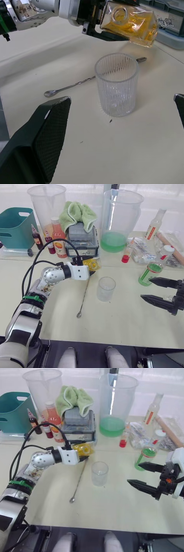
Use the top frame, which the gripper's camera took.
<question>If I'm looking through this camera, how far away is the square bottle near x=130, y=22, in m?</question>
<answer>0.236 m</answer>
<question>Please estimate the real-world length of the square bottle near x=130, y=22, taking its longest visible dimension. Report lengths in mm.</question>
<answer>89 mm</answer>
